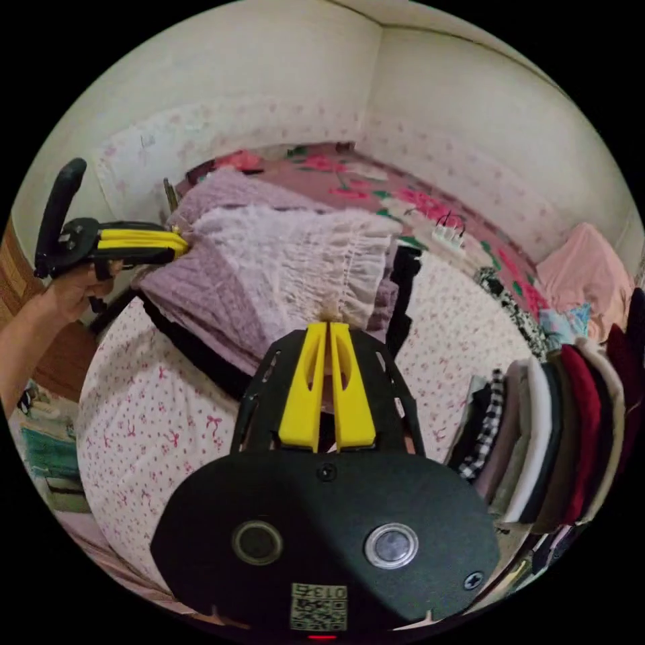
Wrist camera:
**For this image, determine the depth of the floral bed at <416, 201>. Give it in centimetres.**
about 115 cm

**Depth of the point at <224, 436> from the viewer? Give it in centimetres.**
about 28 cm

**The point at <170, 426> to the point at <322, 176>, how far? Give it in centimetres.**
about 167 cm

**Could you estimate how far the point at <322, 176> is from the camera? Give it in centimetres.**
about 118 cm

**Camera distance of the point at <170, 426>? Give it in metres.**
about 0.27 m

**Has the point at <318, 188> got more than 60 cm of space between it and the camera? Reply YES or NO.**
YES

